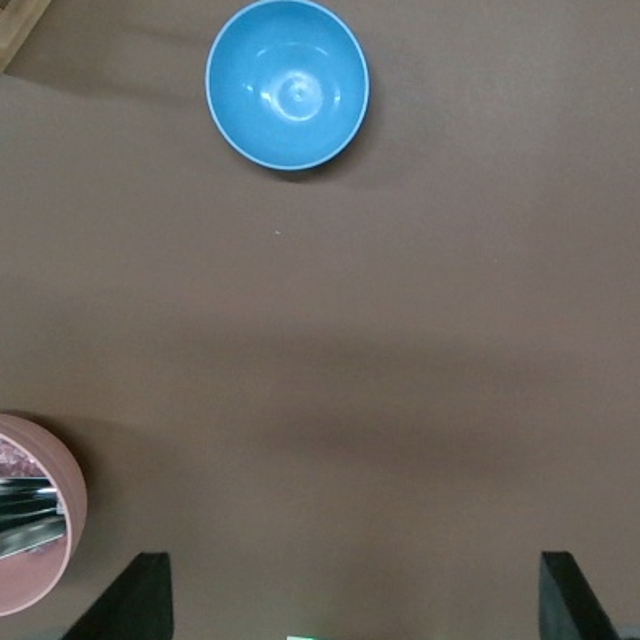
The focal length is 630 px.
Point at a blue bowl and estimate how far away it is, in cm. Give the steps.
Pixel: (286, 68)
Edges: (205, 83), (368, 83)
Size in the image = 368 - 205 = 163 px
True size ~ 13.4 cm
Distance = focal length * true size / size in the image = 630 * 13.4 / 163 = 51.8 cm
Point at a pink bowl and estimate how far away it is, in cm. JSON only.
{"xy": [2, 587], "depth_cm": 60.8}
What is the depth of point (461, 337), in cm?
60.6
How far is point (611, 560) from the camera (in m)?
0.655
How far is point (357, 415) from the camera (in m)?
0.626
